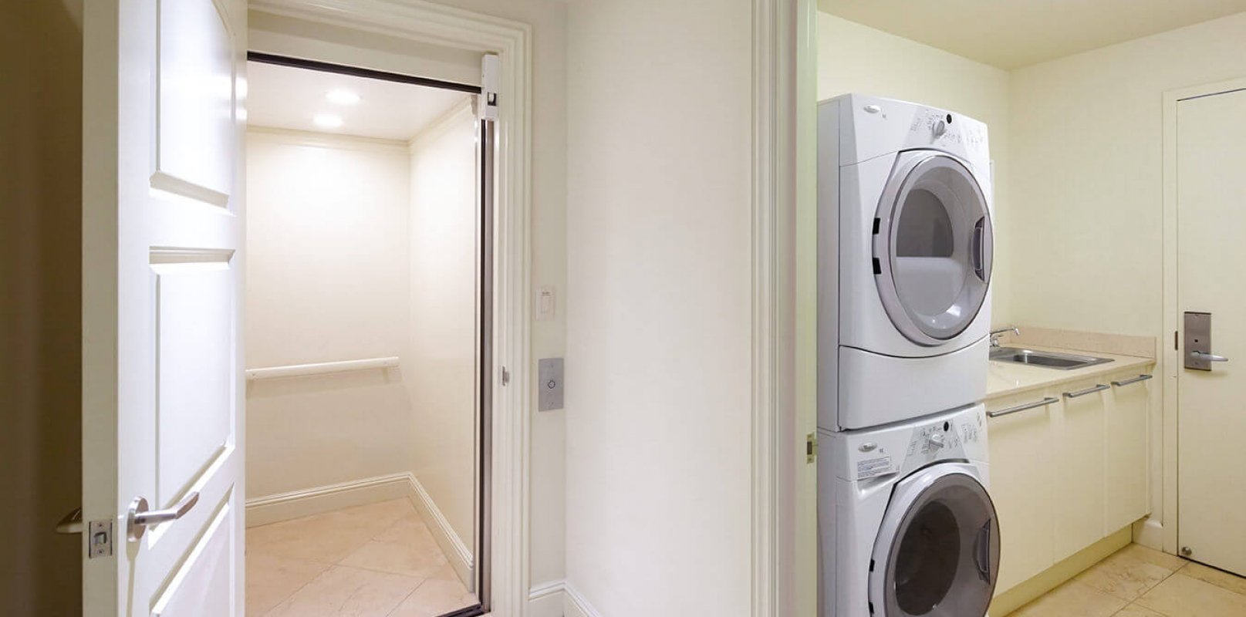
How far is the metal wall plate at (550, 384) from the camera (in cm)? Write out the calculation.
Edges: (550, 357), (550, 411)
Real size ≈ 19.5 cm
Size in pixels = 411 - 357 = 54 px
Focal length ≈ 590 px
Depth = focal length * real size / size in pixels = 590 * 19.5 / 54 = 213.1 cm
